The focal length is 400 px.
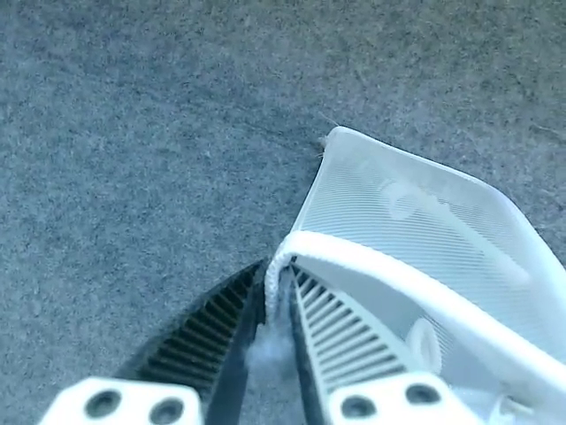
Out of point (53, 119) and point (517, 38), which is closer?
point (517, 38)

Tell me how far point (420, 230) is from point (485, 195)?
0.052 metres

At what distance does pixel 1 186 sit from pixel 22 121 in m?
0.056

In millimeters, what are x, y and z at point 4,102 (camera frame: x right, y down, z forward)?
(-233, -93, 334)

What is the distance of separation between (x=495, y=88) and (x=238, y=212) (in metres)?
0.208

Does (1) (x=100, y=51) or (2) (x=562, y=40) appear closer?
(2) (x=562, y=40)

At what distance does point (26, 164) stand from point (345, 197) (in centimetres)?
26.1

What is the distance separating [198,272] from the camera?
1.010ft

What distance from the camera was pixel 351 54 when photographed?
302 millimetres

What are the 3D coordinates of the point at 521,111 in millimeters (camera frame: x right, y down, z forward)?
(169, -73, 285)

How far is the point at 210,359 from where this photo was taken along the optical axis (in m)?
0.092

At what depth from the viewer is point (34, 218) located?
1.070 feet

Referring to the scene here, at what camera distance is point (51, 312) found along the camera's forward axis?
1.052ft

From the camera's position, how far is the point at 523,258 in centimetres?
26.2

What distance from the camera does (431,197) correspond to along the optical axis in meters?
0.273

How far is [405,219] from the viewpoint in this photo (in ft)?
0.887

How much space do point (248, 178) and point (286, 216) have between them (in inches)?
1.66

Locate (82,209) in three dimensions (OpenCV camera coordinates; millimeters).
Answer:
(-161, -3, 322)

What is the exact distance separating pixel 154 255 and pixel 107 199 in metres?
0.059

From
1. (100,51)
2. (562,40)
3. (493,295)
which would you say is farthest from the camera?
(100,51)

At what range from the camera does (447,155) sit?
28.9cm

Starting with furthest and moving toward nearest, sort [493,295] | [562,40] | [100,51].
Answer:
[100,51] → [562,40] → [493,295]
